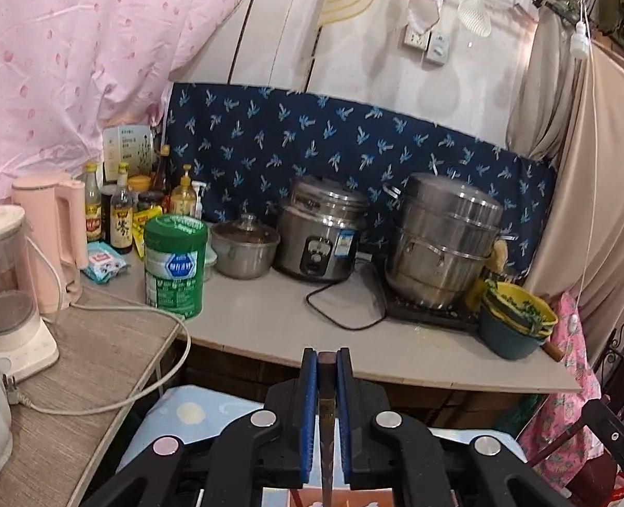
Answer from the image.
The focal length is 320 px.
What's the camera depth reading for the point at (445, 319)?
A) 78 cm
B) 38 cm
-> A
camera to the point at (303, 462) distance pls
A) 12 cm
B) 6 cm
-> B
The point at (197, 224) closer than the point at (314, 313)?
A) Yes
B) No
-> A
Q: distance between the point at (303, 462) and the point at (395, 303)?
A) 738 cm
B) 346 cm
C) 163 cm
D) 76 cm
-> D
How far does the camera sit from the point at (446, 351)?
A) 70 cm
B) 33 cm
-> A
